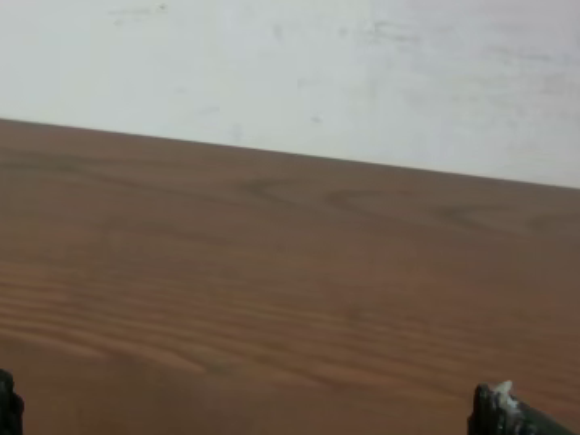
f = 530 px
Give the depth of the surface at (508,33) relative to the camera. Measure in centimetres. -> 56 centimetres, roughly.
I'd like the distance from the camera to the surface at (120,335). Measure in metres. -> 0.33 metres, roughly.
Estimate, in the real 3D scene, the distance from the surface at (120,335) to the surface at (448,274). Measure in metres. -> Straight line: 0.27 metres.
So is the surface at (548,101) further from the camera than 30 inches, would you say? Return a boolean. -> false
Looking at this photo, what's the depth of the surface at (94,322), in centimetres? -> 34 centimetres or so.
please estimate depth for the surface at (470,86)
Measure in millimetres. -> Maybe 582 millimetres.
